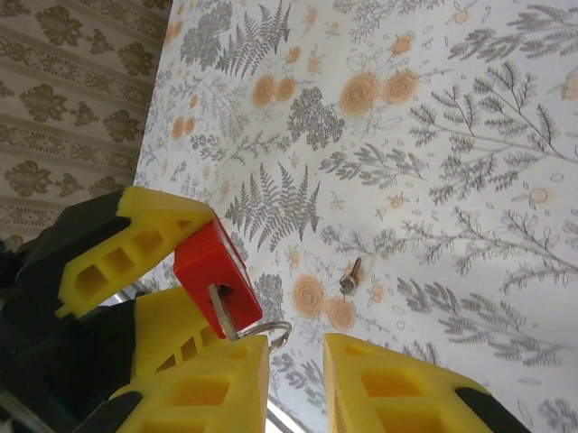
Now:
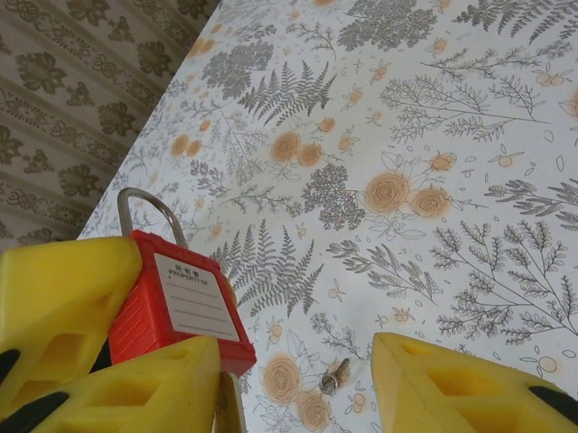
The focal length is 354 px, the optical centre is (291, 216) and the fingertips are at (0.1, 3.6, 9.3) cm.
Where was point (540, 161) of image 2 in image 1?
[494, 2]
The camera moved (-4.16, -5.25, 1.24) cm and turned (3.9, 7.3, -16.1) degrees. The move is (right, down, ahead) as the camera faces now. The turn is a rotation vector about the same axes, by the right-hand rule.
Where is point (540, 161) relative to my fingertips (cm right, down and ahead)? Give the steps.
Same point in image 1: (494, 2)
Lens distortion: small
With the camera's turn undone = (494, 2) rotated by (-3.9, -7.3, 16.1) degrees = (475, 98)
Parallax in x = 475 - 540 = -65 px
Pixels from centre = 475 - 291 = 184 px
Depth = (focal length * move right - pixels from centre * move ahead) / parallax = (354 * (-4.16) - 184 * 1.24) / (-65) = (-1472.64 - 228.16) / (-65) = -1700.8 / (-65) = 26.2 cm
Right of the camera ~ 18.7 cm
Down from the camera ~ -4.2 cm
From the fingertips = (right, down, depth) - fingertips = (18.7, -4.2, 26.2) - (0.1, 3.6, 9.3) = (18.6, -7.8, 16.9) cm
Would closing now pinch that exact spot? no
